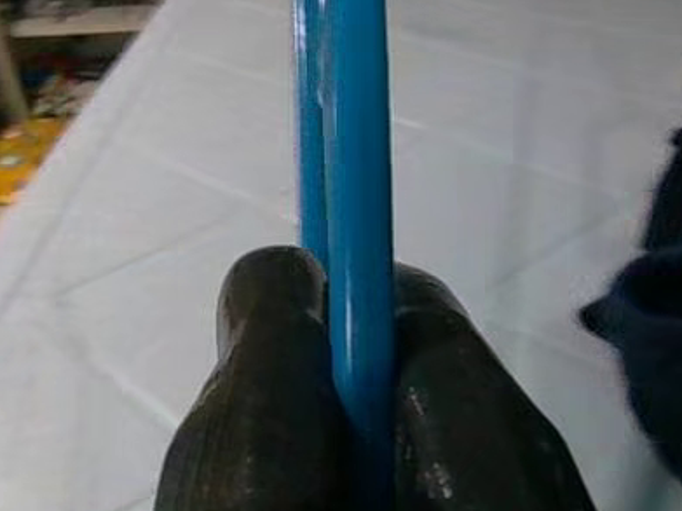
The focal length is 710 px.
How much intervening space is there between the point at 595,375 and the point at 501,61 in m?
0.28

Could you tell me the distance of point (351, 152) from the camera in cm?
6.8

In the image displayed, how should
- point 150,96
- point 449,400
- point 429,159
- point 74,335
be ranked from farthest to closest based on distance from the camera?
point 150,96
point 429,159
point 74,335
point 449,400

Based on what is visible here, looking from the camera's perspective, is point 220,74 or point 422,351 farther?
point 220,74

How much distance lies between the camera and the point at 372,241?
0.07 meters

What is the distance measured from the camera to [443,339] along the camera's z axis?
0.07m

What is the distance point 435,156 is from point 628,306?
0.18 metres

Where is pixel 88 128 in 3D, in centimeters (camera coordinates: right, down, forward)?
(-14.7, -7.4, 40.6)

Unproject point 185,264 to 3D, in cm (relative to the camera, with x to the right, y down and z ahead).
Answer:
(-6.4, 0.4, 29.0)

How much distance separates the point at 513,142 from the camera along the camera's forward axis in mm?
369

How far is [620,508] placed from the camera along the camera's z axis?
19.4 centimetres

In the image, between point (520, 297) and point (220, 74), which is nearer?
point (520, 297)

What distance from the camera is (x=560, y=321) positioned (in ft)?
0.84

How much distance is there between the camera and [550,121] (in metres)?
0.39

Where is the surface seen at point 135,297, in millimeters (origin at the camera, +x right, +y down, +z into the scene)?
(-80, 16, 273)

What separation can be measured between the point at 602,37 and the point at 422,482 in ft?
1.62

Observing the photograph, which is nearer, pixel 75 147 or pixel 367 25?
pixel 367 25

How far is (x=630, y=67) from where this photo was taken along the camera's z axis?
45.0cm

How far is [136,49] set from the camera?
1.697 ft

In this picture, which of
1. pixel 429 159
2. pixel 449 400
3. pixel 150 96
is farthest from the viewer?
pixel 150 96

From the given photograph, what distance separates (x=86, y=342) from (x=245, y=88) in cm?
23.6

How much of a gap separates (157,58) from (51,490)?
366 millimetres
